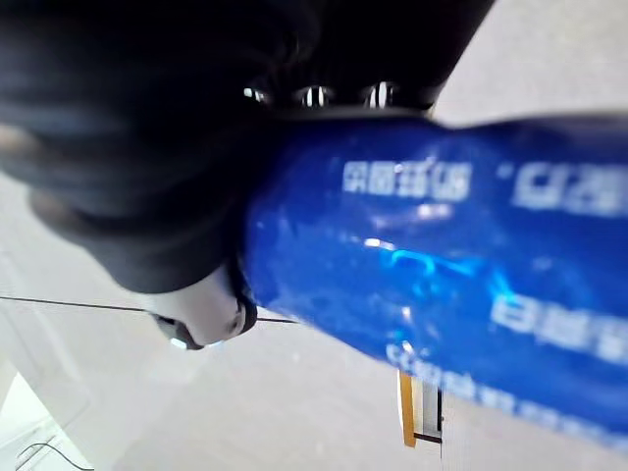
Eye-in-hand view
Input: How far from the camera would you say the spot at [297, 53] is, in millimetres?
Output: 62 mm
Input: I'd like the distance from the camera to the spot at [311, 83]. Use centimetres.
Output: 7.5 cm
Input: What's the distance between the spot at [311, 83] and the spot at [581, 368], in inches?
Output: 3.1 in
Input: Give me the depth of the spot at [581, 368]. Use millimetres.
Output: 44 mm
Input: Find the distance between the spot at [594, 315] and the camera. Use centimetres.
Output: 4.2 cm
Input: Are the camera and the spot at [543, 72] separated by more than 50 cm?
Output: No
